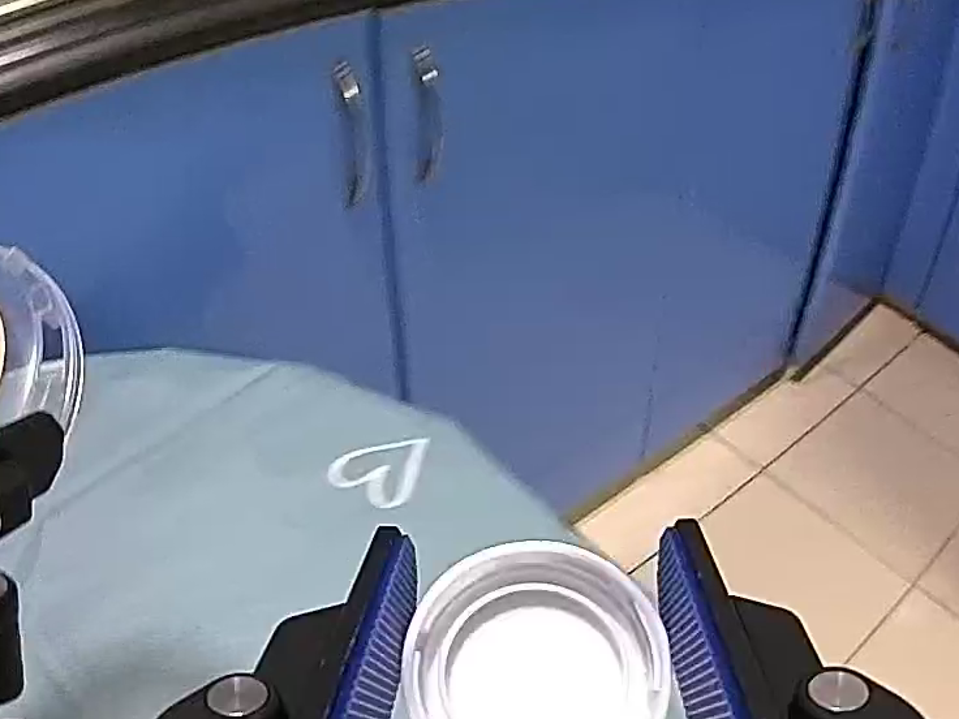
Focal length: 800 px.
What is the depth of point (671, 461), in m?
1.170
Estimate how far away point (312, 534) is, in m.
0.340
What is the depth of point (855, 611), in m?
0.966
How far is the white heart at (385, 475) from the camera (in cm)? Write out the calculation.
Actual size ≈ 4.2 cm
Edges: (333, 485), (420, 470)
Apparent size = sqrt((420 - 333)^2 + (485 - 470)^2) = 88 px
Distance = focal length * actual size / apparent size = 800 * 4.2 / 88 = 38.2 cm
